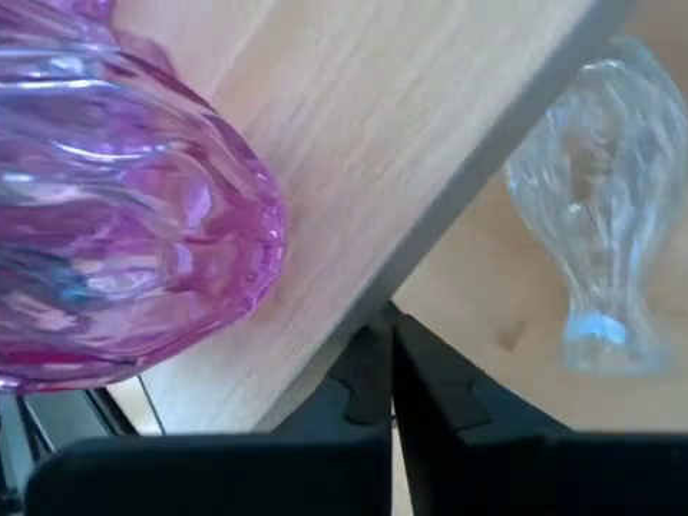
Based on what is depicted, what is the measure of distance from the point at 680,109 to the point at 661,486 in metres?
0.197

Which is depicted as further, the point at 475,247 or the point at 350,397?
the point at 475,247

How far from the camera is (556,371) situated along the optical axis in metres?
0.206

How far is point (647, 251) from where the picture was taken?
0.611ft

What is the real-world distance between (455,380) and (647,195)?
163 millimetres

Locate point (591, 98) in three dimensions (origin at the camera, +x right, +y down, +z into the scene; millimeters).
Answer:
(107, -69, 200)

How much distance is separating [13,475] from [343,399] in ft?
2.573

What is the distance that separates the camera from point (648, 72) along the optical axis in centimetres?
18.8

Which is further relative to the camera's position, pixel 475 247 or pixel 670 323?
pixel 475 247

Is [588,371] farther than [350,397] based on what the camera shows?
Yes

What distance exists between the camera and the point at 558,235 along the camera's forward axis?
20.7 centimetres

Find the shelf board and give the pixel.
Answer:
[465,188]

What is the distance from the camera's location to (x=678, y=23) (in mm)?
183

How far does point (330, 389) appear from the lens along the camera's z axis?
0.070m

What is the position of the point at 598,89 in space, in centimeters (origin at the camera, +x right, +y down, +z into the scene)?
(11.0, -7.3, 19.8)

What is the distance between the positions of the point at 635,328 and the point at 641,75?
0.342ft

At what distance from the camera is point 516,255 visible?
0.219 m

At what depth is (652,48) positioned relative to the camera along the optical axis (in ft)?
0.618
